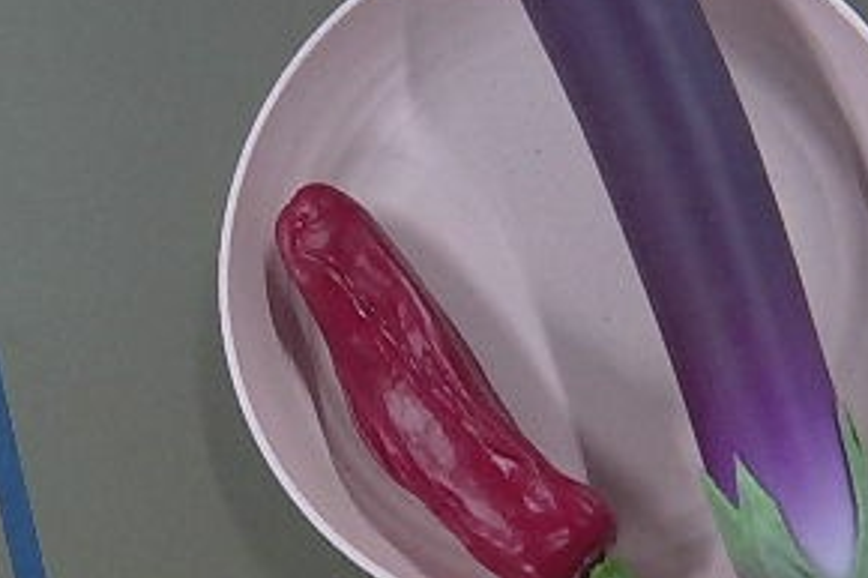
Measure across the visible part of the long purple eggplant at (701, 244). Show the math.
Physical size ≈ 3.6 cm
Opposite edges: (639, 269), (778, 215)
Apparent size = √((778 − 639)² + (269 − 215)²) = 149 px
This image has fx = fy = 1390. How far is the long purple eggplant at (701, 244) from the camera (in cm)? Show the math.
Depth = focal length × physical size ÷ apparent size = 1390 × 3.6 ÷ 149 = 33.6 cm
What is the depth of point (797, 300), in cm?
33.7
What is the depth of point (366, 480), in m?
0.405
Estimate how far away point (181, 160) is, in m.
0.430
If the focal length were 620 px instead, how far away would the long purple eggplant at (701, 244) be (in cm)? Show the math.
Depth = focal length × physical size ÷ apparent size = 620 × 3.6 ÷ 149 = 15.0 cm
